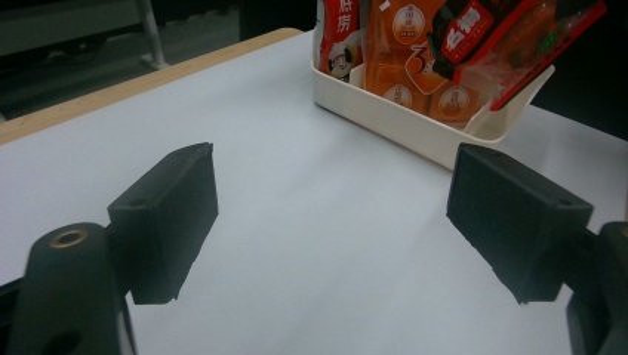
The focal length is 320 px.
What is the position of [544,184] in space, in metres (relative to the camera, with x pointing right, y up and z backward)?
(0.056, -0.002, -0.077)

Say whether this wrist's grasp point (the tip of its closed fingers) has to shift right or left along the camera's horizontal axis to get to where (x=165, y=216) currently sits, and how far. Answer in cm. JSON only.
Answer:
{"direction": "left", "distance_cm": 3.8}

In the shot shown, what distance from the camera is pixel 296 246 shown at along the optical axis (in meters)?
0.258

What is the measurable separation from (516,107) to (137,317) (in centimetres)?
40.2

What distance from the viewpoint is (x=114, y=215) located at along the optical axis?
0.067 meters

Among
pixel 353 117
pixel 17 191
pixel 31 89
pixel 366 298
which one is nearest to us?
pixel 366 298

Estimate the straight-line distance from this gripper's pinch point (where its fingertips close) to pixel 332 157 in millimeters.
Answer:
235

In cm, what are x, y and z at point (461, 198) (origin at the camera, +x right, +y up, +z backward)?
(4.5, -0.6, -9.8)

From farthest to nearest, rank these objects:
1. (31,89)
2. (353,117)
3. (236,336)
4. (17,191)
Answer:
(31,89), (353,117), (17,191), (236,336)

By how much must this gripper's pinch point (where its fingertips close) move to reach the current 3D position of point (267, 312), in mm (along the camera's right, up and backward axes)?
(-36, -96, -110)

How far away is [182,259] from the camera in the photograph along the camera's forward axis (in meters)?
0.081

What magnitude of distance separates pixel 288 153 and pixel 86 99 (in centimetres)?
27.4

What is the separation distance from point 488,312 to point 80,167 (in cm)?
36.7

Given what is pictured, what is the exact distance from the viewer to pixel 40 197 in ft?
0.885

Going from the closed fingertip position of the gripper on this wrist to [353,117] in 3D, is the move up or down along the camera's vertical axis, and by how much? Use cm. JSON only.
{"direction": "up", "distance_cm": 6.6}

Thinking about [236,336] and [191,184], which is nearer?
[191,184]

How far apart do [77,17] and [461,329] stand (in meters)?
1.845

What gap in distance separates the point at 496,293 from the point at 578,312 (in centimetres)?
20.5

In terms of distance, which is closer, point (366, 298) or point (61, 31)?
point (366, 298)

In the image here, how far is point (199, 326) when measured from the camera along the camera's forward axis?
0.207m

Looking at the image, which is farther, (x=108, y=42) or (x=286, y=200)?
(x=108, y=42)

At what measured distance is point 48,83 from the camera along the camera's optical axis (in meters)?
1.585

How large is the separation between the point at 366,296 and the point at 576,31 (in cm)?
26.0

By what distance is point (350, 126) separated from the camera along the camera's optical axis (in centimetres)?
38.3

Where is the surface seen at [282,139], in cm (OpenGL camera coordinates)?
(-3.5, 4.2, -35.5)

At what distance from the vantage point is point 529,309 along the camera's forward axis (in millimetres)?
236

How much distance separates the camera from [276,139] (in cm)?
35.4
